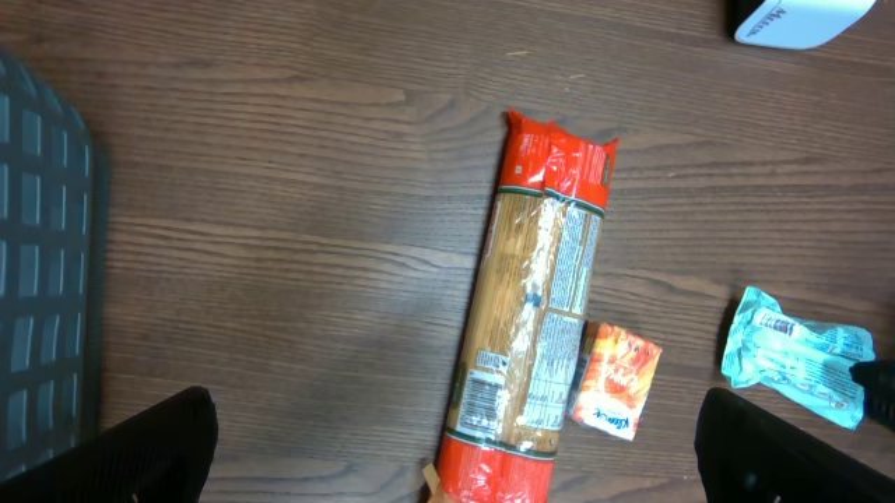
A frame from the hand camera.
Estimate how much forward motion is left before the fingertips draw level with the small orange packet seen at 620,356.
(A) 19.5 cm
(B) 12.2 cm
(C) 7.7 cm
(A)
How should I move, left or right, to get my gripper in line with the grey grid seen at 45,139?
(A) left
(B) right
(A)
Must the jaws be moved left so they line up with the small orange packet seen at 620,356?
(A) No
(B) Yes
(A)
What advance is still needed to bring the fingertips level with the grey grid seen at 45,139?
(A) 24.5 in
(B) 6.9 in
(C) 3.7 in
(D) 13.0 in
(B)
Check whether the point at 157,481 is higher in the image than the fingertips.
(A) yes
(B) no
(B)
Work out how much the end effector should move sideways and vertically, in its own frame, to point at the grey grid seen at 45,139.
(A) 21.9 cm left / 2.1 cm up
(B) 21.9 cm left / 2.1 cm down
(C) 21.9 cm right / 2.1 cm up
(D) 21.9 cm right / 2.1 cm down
(A)
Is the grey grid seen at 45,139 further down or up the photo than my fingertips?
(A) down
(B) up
(B)
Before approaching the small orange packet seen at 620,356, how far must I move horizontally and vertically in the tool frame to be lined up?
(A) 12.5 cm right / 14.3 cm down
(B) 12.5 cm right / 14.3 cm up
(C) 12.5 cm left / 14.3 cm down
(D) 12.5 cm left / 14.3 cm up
(A)
